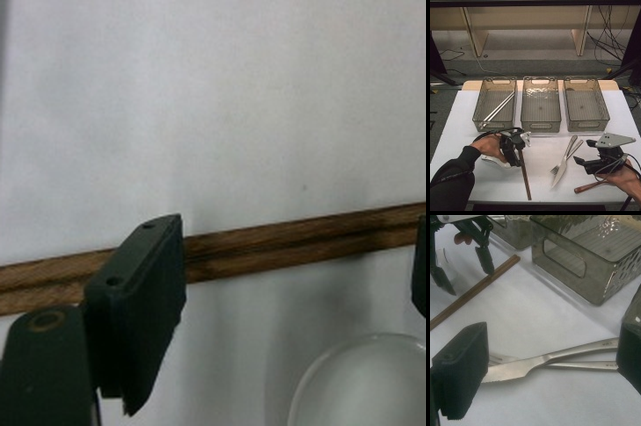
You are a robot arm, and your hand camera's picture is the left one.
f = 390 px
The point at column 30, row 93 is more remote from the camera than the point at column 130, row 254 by 0.048 metres.
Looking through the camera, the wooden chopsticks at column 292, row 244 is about 0.118 metres away.
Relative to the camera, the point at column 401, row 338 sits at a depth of 0.107 metres.
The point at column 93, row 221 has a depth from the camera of 0.125 metres.
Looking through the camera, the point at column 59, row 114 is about 0.125 metres away.
